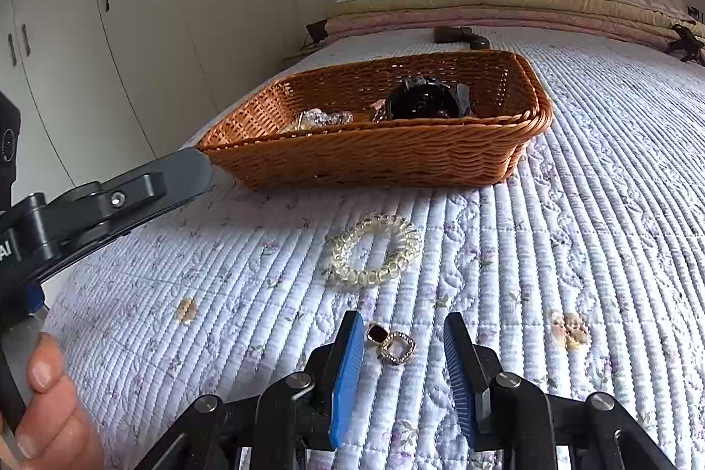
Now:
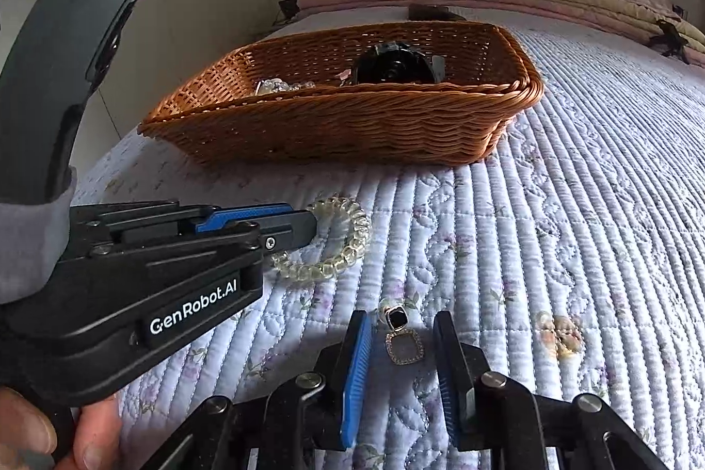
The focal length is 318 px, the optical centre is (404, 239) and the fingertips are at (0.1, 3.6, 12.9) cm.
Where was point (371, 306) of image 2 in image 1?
[408, 307]
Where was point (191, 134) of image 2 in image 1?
[243, 162]
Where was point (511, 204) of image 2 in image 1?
[529, 219]
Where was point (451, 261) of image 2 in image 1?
[476, 269]
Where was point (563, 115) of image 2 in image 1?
[579, 134]
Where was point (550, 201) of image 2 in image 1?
[564, 214]
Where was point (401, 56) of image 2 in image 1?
[429, 89]
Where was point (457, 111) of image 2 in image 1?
[478, 141]
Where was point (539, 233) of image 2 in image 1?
[552, 244]
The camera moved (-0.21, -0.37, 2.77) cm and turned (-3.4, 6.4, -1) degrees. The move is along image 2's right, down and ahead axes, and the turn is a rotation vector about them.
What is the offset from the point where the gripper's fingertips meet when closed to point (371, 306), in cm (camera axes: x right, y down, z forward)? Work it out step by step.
Match in image 1: (408, 307)
Lens distortion: small
Without the rotation = (408, 307) rotated by (3.4, -6.4, 1) degrees = (371, 288)
Parallax in y = 288 - 306 = -18 px
Pixels from centre = 288 - 239 = 49 px
Depth = (focal length × move down - pixels from centre × move ahead) / parallax = (318 × (-0.37) - 49 × 2.77) / (-18) = (-117.66 - 135.73) / (-18) = -253.39 / (-18) = 14.1 cm
Right of the camera = (x - centre x) × depth / focal length = (371 - 404) × 14.1 / 318 = -1.5 cm
Down from the camera = (y - centre y) × depth / focal length = (306 - 239) × 14.1 / 318 = 3.0 cm
Offset = (right, down, depth) - fingertips = (-1.5, 3.0, 14.1) - (0.1, 3.6, 12.9) = (-1.6, -0.6, 1.2) cm
Between the fingers? maybe
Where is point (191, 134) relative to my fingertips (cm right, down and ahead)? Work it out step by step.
Match in image 1: (243, 162)
Lens distortion: too large to triangulate
Estimated depth ≈ 17.5 cm
Right of the camera ≈ -14.8 cm
Down from the camera ≈ -7.2 cm
Offset = (right, down, depth) - fingertips = (-14.8, -7.2, 17.5) - (0.1, 3.6, 12.9) = (-14.9, -10.8, 4.6) cm
Between the fingers? no
